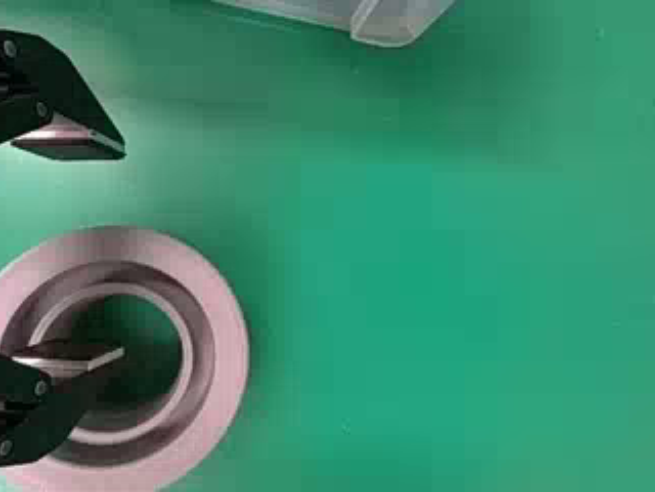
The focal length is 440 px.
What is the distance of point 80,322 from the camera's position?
0.198 meters

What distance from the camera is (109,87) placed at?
0.212m

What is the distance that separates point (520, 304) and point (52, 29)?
0.972 feet

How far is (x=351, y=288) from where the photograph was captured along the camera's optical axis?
242mm

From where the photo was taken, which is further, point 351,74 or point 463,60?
point 463,60

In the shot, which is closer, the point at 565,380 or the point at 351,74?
the point at 351,74

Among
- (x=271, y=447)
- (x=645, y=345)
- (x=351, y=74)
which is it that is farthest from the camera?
(x=645, y=345)

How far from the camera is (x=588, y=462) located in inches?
11.04

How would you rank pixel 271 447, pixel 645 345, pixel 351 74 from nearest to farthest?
pixel 271 447 → pixel 351 74 → pixel 645 345

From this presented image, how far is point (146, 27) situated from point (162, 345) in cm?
16.0

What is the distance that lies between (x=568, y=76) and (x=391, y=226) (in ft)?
0.567

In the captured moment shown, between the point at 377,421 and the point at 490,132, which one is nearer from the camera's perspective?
the point at 377,421

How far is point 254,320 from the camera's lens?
0.732ft

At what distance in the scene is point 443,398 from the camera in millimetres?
253

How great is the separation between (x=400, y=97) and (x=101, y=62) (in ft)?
0.531

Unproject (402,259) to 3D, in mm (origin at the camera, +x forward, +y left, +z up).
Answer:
(253, -42, -8)

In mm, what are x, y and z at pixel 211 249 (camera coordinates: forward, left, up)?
(220, 58, -2)

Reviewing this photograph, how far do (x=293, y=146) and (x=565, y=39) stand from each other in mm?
214

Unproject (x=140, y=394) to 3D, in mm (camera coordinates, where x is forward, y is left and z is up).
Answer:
(204, 89, -70)

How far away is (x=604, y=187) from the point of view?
30.6 centimetres

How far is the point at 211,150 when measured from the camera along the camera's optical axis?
225 mm

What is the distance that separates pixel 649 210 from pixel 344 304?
0.239 metres

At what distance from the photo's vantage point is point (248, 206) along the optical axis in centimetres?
22.8
